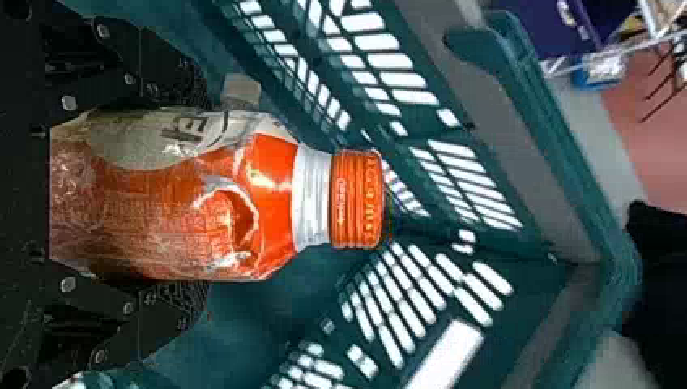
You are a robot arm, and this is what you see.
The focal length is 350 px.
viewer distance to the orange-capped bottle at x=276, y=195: 12.9 centimeters
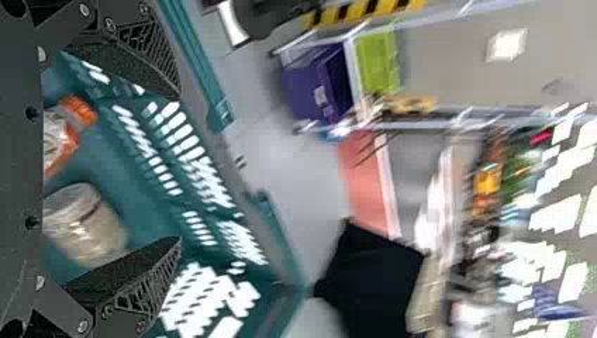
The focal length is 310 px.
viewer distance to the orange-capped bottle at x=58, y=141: 34.8 centimeters
